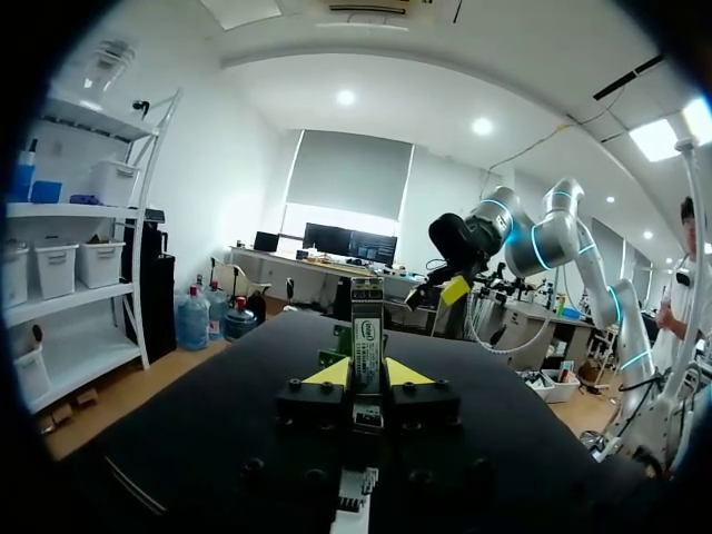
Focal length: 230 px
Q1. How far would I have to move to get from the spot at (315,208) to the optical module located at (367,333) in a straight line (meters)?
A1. 3.22 metres

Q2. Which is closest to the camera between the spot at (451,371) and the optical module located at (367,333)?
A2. the optical module located at (367,333)

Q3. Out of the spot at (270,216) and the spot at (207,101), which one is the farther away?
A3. the spot at (270,216)

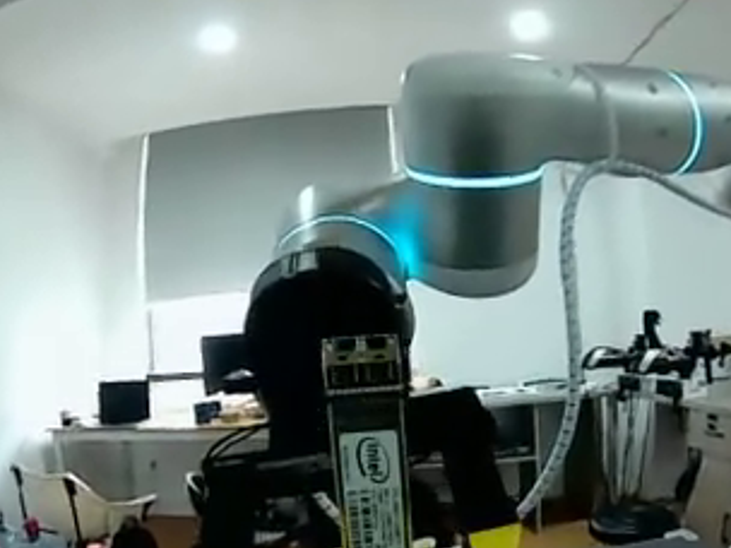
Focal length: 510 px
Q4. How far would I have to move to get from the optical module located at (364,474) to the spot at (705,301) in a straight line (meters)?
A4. 3.37 metres

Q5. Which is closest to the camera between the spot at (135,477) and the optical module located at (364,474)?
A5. the optical module located at (364,474)

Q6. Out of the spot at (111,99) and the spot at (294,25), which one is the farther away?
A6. the spot at (111,99)

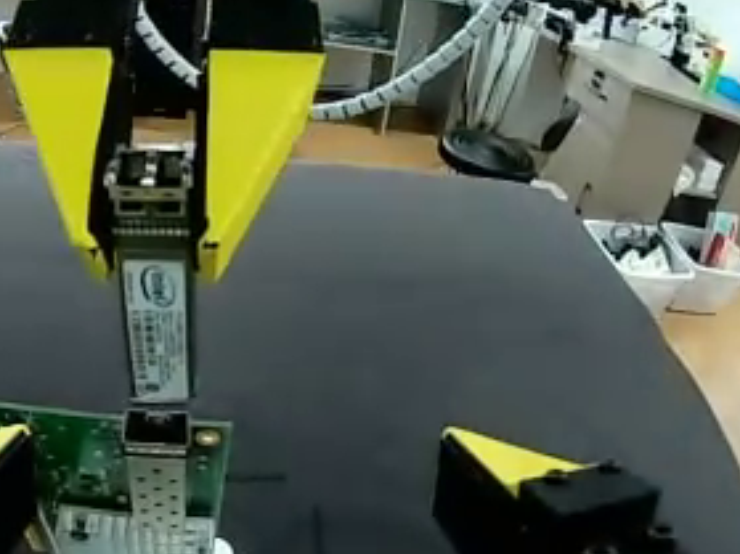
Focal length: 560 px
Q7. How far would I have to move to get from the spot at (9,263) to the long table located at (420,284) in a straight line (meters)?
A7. 0.32 metres

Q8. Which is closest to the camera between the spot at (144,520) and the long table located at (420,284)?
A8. the spot at (144,520)

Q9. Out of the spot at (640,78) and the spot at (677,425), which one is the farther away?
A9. the spot at (640,78)

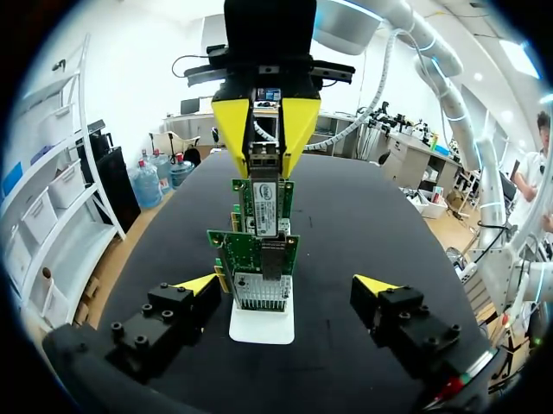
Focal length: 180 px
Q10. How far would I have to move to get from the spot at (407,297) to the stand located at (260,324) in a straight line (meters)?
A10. 0.19 metres

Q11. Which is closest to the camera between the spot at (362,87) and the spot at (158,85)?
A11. the spot at (158,85)

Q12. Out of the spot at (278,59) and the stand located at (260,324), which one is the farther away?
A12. the stand located at (260,324)

